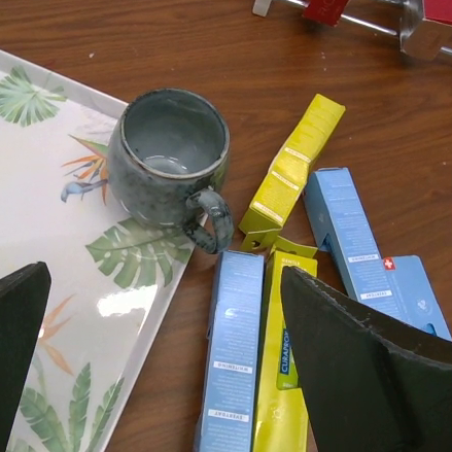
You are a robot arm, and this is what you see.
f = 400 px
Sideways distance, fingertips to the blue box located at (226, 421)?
34 mm right
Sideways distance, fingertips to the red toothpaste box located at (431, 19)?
271 mm right
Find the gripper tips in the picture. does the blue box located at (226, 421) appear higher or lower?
lower
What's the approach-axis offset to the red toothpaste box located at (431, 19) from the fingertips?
approximately 346 mm
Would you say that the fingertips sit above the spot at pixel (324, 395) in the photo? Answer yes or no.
yes
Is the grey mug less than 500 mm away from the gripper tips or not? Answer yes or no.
yes
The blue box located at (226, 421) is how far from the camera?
approximately 258 mm
